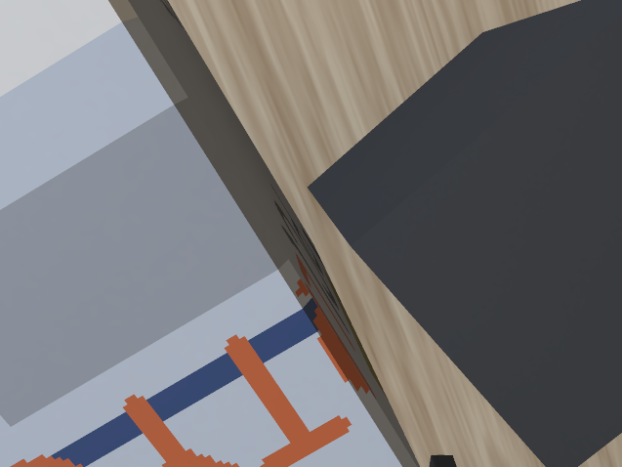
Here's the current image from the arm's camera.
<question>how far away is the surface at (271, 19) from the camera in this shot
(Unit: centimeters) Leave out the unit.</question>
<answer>9.0</answer>
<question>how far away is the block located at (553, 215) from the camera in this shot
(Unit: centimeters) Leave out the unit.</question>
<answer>5.8</answer>
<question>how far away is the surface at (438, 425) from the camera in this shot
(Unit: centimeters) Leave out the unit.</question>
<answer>11.5</answer>
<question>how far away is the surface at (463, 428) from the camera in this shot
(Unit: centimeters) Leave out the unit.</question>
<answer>11.6</answer>
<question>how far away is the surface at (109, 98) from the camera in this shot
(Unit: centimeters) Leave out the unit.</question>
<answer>2.7</answer>
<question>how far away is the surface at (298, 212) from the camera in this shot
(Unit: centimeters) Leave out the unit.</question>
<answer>9.9</answer>
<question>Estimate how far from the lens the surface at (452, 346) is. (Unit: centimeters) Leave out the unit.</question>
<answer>6.1</answer>
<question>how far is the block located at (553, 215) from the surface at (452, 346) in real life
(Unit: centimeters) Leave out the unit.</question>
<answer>1.9</answer>
